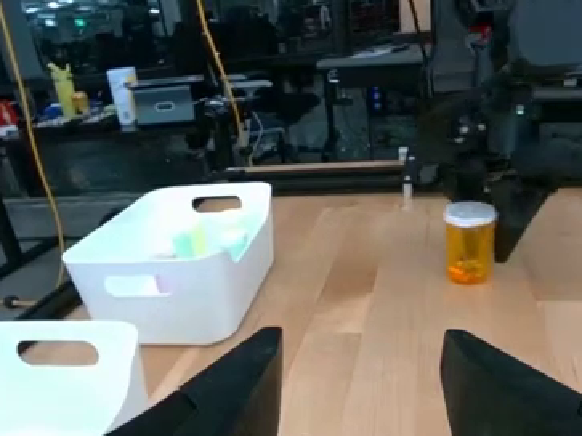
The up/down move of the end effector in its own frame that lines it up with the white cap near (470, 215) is 2.5 inches down.
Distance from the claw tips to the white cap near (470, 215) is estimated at 15.3 inches.
